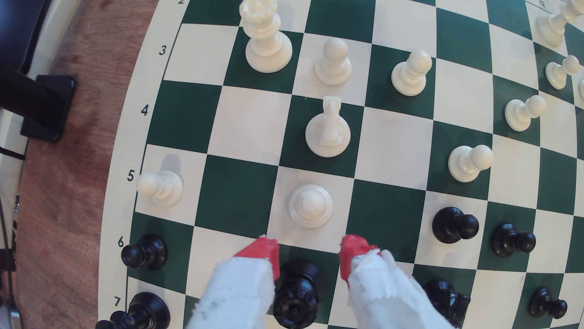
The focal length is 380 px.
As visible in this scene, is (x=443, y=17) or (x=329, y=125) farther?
(x=443, y=17)

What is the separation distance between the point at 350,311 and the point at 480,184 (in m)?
0.092

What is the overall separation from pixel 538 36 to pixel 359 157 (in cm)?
15.6

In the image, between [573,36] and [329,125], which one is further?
[573,36]

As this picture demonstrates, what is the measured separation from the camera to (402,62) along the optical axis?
0.186 meters

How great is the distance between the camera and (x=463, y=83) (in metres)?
0.184

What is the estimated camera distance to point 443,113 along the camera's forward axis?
0.182 metres

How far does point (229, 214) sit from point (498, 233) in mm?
138

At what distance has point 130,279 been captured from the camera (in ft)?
0.572

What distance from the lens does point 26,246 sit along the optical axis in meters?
0.178

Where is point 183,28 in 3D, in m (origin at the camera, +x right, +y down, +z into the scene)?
(-0.071, -0.083, 0.192)

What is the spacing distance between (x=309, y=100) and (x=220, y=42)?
0.060 meters

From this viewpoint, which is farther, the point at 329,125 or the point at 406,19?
the point at 406,19

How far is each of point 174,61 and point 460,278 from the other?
0.631 feet

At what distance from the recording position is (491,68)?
0.608 ft

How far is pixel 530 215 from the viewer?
6.86 inches

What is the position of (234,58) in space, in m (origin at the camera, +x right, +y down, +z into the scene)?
(-0.038, -0.060, 0.188)

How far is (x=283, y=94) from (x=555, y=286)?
0.650 feet

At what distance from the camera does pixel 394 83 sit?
181mm

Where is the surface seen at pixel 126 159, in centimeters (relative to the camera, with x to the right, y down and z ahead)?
(-9.8, -0.7, 18.2)

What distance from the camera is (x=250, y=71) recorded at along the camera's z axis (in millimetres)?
187
